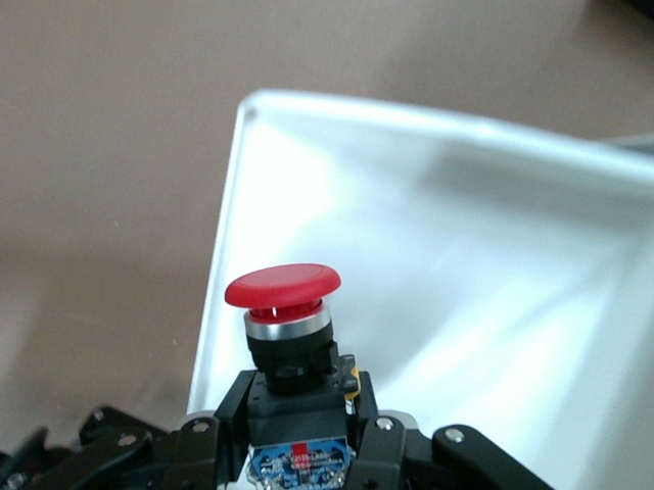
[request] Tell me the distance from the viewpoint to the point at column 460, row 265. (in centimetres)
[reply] 25.3 cm
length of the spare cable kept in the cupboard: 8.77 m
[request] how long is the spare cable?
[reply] 8.77 m
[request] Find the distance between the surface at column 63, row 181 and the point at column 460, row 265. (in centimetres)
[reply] 30.7 cm
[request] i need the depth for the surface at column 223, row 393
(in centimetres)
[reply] 29.9 cm
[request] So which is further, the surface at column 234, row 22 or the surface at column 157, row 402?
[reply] the surface at column 157, row 402
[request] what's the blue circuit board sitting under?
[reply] the red mushroom-shaped button
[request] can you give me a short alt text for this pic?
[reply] a red push button on a black mount in front of a white container on a brownish surface.
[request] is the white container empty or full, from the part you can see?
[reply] the part of it in view looks empty.
